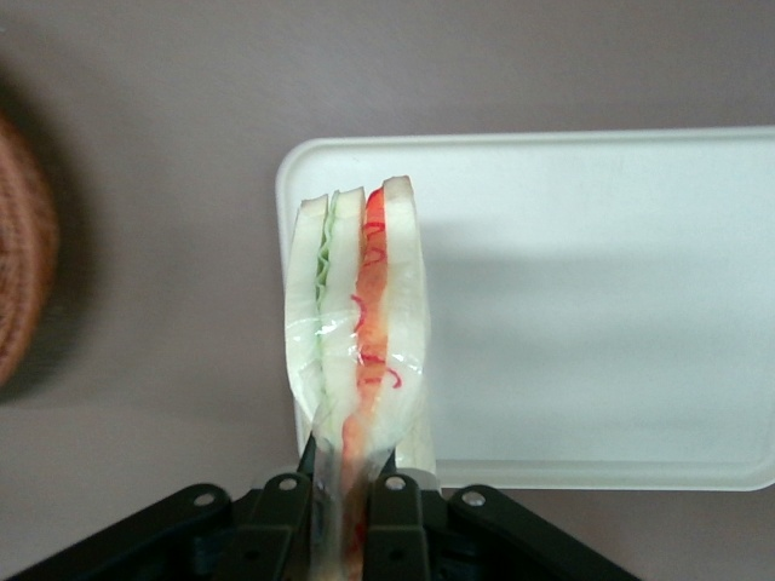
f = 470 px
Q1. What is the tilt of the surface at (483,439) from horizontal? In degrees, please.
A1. 1 deg

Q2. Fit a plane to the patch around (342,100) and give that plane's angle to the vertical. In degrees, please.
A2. 90 deg

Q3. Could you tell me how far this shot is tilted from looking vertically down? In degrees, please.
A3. 15 deg

